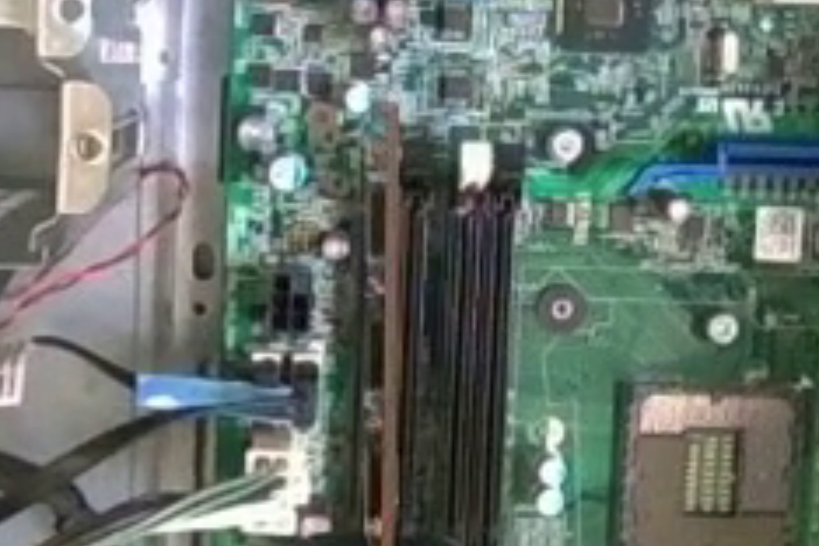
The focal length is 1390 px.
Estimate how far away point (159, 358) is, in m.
0.34
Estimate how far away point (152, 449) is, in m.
0.34
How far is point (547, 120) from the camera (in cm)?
32.4
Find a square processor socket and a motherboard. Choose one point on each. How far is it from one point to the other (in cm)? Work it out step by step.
Square processor socket: pixel (705, 453), depth ≈ 33.0 cm
Motherboard: pixel (736, 218), depth ≈ 32.7 cm
Gap across the image ≈ 5.7 cm
Depth gap = 33.0 − 32.7 = 0.3 cm
Distance = √(gap across the image² + depth gap²) = √(5.7² + 0.3²) = 5.7 cm
